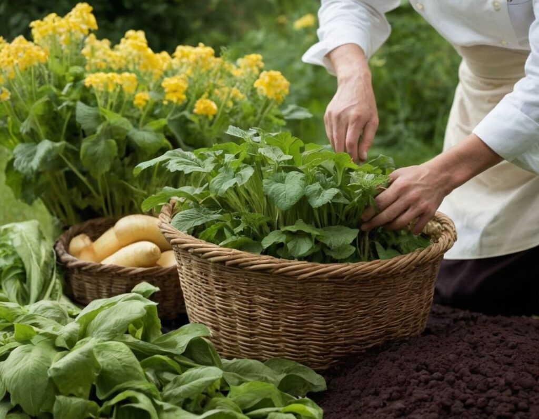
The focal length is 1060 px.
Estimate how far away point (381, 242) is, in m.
1.647
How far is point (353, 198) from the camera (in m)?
1.591
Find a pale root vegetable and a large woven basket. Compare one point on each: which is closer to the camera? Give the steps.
Pale root vegetable: at (135, 256), depth ≈ 189.4 cm
Large woven basket: at (304, 298), depth ≈ 155.6 cm
Depths: 155.6 < 189.4
Closer to the camera: large woven basket
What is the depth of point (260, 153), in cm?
160.4
